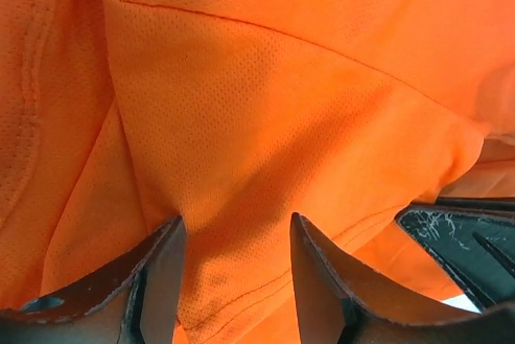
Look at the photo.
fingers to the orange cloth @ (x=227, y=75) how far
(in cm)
Looks like 5.6 cm.

